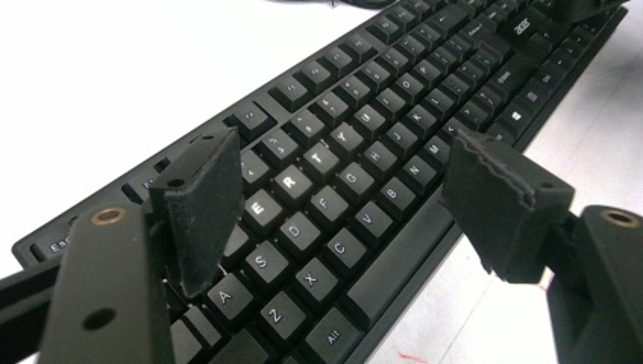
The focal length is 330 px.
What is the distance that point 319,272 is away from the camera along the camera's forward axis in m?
0.135

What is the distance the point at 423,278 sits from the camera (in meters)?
0.147

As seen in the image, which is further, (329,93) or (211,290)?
(329,93)

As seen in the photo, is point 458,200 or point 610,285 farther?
point 458,200

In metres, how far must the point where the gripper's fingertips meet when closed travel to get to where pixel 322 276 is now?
0.051

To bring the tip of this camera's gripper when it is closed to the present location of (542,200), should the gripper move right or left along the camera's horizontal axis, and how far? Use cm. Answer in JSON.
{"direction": "right", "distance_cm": 4.5}

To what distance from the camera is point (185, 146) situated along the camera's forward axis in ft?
0.495

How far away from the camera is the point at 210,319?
12.3 centimetres

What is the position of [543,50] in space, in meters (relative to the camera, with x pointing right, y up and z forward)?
(0.157, 0.093, 0.230)

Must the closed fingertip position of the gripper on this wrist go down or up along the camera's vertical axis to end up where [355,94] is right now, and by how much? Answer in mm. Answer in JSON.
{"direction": "up", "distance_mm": 43}

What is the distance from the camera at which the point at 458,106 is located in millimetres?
196

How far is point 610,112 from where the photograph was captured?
9.32 inches

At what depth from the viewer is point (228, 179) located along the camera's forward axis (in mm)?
98

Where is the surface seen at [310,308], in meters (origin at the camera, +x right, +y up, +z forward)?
(-0.005, -0.050, 0.131)

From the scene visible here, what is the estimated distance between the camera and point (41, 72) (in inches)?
7.20

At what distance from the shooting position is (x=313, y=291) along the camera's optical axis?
13.1 centimetres

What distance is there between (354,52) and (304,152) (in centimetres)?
7.6

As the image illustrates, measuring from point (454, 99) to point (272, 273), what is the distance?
14.5 centimetres

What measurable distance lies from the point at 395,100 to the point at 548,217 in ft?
0.395

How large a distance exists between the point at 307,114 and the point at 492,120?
4.38 inches

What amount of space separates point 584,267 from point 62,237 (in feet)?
0.540

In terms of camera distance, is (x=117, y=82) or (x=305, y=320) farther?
(x=117, y=82)

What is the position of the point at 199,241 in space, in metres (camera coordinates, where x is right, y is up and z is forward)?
(-0.030, -0.014, 0.080)

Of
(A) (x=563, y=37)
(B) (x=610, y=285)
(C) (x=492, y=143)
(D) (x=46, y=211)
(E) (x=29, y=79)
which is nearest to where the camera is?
(B) (x=610, y=285)

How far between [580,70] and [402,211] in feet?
0.622

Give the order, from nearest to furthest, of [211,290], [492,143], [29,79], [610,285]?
[610,285], [492,143], [211,290], [29,79]

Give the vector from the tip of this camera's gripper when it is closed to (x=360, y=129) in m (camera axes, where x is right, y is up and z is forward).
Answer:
(0.015, 0.023, 0.066)
